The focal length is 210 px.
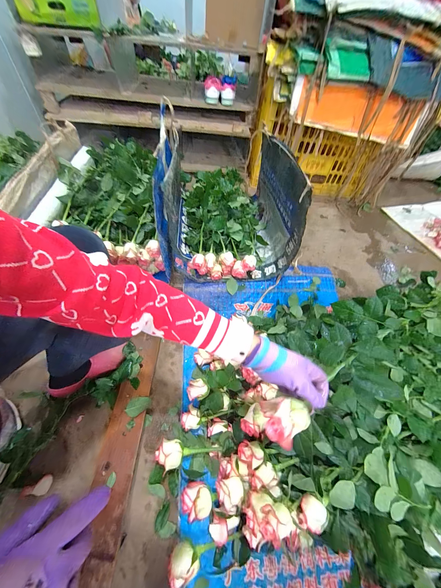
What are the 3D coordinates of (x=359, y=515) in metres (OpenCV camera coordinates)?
(0.269, 0.428, 0.414)

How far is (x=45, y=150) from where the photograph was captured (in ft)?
2.310

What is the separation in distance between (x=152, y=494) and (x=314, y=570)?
37.3cm

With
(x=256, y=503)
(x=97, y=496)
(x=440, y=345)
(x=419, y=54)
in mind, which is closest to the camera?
(x=97, y=496)

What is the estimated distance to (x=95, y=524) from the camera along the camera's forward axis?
414 mm

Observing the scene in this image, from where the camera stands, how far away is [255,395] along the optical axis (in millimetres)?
541

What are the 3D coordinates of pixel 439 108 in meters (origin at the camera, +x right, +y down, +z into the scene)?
(1.039, -0.883, 1.019)

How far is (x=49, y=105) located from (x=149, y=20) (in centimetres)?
67.8

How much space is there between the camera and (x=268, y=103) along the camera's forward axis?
1.141 metres

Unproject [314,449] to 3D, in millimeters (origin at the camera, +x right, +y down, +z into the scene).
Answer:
(194, 322, 444)

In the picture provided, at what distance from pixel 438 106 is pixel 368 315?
4.015 feet

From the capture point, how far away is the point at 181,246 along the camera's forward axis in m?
0.814

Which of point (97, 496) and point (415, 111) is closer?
point (97, 496)

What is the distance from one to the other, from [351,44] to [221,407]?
138.4 cm

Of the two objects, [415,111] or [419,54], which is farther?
[415,111]

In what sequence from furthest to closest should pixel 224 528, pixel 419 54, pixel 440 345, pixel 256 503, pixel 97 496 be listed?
pixel 419 54
pixel 440 345
pixel 224 528
pixel 256 503
pixel 97 496

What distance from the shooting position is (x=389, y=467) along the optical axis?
1.393 feet

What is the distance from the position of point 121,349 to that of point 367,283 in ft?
3.361

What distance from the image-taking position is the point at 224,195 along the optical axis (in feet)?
3.235

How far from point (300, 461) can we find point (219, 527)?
0.696 ft

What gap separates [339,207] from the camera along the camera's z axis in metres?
1.389

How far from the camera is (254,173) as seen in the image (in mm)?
1417
